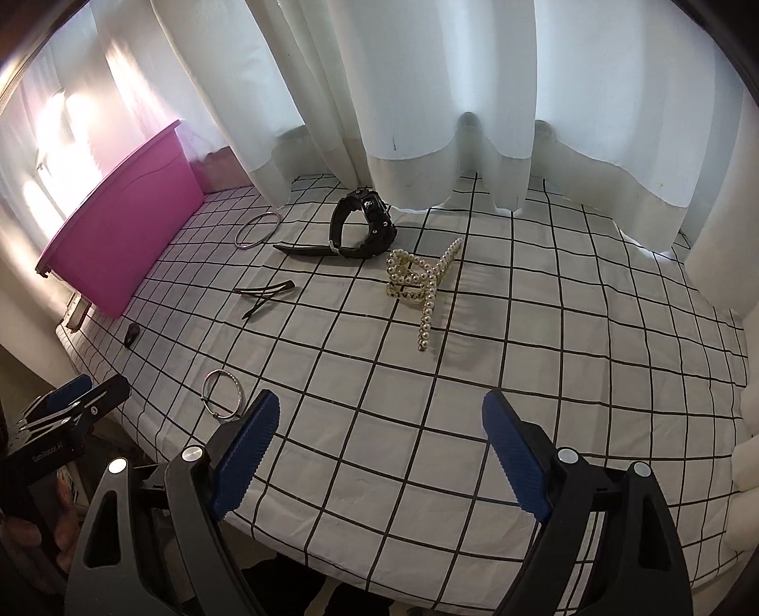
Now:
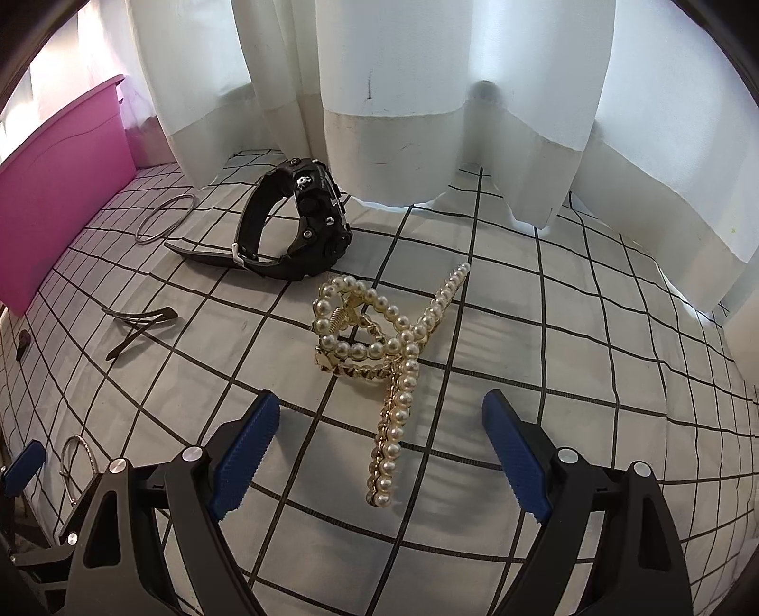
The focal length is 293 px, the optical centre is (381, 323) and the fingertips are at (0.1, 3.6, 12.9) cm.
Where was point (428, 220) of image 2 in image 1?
[440, 216]
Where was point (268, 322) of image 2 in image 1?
[356, 281]
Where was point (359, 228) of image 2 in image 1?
[400, 226]
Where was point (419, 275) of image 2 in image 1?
[437, 248]
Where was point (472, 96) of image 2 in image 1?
[460, 125]
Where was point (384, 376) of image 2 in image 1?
[422, 297]
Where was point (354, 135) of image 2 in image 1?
[388, 171]
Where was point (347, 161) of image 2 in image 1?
[386, 186]
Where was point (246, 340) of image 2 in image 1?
[345, 291]
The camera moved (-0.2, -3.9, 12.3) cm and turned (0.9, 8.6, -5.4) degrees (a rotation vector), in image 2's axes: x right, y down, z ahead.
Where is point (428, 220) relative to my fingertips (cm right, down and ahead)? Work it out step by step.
Match in image 1: (440, 216)
Lens distortion: too large to triangulate
Estimated depth ≈ 18.9 cm
Right of the camera ≈ 3.2 cm
Down from the camera ≈ -7.0 cm
From the fingertips = (right, down, depth) − fingertips = (3.2, -7.0, 18.9) − (0.1, 3.6, 12.9) = (3.1, -10.6, 6.0) cm
Would the fingertips close on that exact spot? no
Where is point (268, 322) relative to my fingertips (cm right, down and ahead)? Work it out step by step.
Match in image 1: (356, 281)
Lens distortion: too large to triangulate
Estimated depth ≈ 14.3 cm
Right of the camera ≈ -5.8 cm
Down from the camera ≈ 0.0 cm
From the fingertips = (right, down, depth) − fingertips = (-5.8, 0.0, 14.3) − (0.1, 3.6, 12.9) = (-5.9, -3.6, 1.4) cm
Would the fingertips close on that exact spot? no
